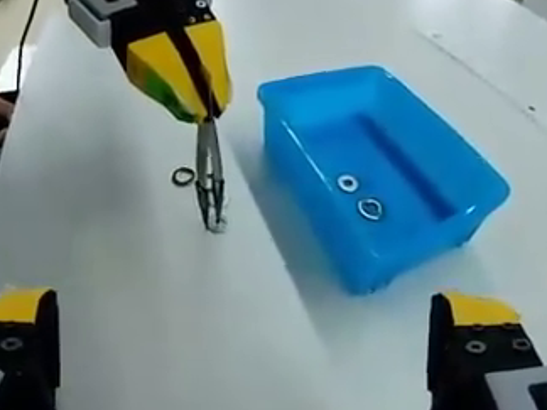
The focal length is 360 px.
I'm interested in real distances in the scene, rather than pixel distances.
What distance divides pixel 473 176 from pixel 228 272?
0.589 feet

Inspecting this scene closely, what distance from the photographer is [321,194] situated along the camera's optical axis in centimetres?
21.6

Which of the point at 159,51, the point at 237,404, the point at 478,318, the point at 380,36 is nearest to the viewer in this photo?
the point at 478,318

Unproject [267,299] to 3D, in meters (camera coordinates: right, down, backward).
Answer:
(-0.003, 0.057, -0.209)

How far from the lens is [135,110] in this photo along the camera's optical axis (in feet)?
1.049

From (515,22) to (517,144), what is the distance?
1.757 ft

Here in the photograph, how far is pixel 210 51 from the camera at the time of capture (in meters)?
0.159

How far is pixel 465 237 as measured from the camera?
0.734 feet

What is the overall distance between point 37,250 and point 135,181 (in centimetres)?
9.4

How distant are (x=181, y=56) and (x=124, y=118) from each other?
6.93 inches

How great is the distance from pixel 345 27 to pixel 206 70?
15.56 inches

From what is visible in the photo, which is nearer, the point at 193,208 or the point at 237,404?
the point at 237,404

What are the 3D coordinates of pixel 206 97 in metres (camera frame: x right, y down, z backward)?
(-0.031, -0.050, -0.159)

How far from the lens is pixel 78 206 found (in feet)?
0.789

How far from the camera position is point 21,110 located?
0.312 meters

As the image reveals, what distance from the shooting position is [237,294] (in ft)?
0.691

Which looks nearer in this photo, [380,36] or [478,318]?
[478,318]

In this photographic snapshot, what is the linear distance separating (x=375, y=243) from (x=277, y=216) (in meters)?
0.070

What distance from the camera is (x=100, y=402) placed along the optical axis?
15.7cm

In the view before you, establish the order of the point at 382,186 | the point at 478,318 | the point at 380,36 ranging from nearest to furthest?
the point at 478,318 → the point at 382,186 → the point at 380,36

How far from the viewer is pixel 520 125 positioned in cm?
33.8

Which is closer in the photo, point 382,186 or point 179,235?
point 179,235

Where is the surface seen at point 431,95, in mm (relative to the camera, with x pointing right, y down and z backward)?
(182, -117, -364)
